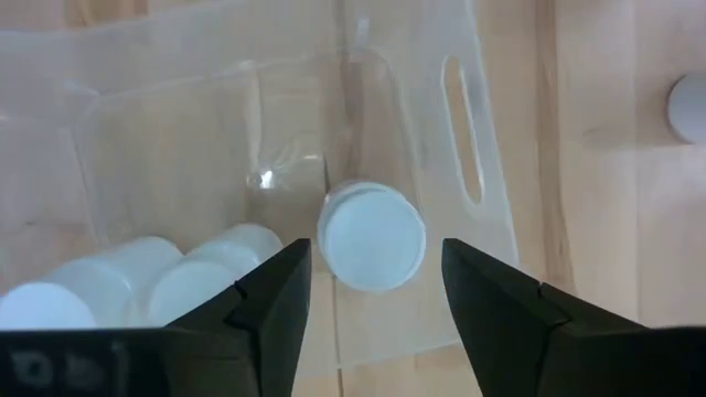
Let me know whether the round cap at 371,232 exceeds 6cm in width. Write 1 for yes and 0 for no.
0
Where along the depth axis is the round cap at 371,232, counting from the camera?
The round cap at 371,232 appears at a camera distance of 12.4cm.
